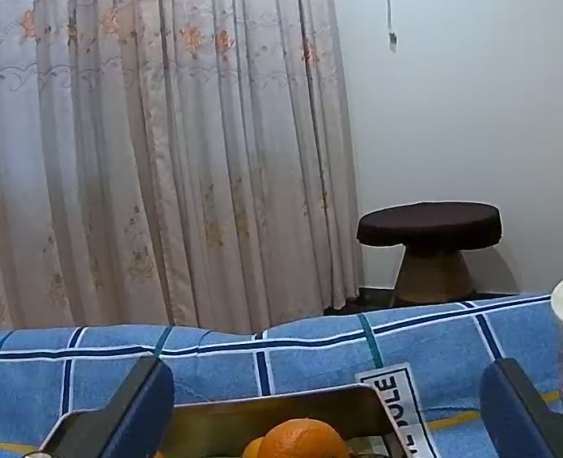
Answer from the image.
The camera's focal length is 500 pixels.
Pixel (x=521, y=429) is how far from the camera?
8.8 centimeters
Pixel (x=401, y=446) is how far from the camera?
22.2 centimeters
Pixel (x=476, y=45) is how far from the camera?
219.9 centimeters
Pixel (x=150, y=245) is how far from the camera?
143.8 centimeters
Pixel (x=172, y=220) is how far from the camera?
156.8 centimeters
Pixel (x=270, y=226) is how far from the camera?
212.9 centimeters
